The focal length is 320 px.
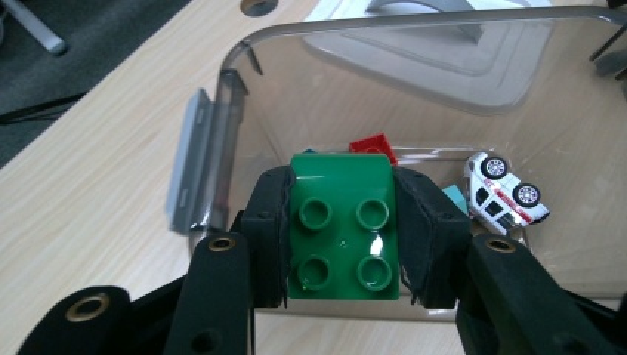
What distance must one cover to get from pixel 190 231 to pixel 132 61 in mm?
330

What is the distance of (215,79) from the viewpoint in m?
0.36

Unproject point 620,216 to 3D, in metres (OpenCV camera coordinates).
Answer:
(0.204, 0.026, 0.212)

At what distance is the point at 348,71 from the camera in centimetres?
22.4

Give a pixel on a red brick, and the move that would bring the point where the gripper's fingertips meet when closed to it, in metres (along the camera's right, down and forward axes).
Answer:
(374, 145), offset (0.043, -0.035, 0.161)

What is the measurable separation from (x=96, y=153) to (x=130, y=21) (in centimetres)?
135.5

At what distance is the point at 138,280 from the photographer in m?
0.28

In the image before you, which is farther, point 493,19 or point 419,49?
point 419,49

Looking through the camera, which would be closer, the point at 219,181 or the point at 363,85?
the point at 219,181

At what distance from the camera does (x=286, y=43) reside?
0.20 meters

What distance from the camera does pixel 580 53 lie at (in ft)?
0.64

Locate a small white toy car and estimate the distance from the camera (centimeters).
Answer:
[507,194], 22.7 centimeters

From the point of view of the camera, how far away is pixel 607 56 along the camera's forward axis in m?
0.18

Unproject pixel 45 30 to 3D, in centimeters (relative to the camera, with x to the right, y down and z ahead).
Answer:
(-114.0, -62.7, 135.5)

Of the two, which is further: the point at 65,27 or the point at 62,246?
the point at 65,27

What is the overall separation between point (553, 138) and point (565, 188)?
0.04 meters

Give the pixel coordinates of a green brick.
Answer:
[340, 225]

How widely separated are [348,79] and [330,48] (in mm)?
33

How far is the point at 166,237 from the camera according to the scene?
0.29m

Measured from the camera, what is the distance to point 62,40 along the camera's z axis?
4.388ft
